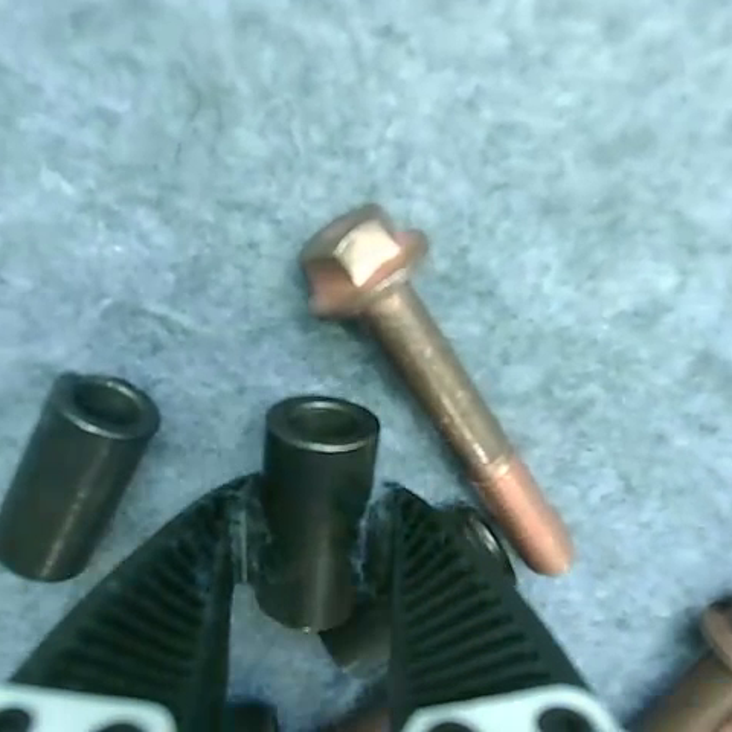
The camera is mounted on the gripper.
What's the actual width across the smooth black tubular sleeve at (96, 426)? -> 1.7 cm
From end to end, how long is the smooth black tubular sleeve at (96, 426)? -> 3.8 cm
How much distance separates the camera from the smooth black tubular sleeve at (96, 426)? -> 10.8 cm
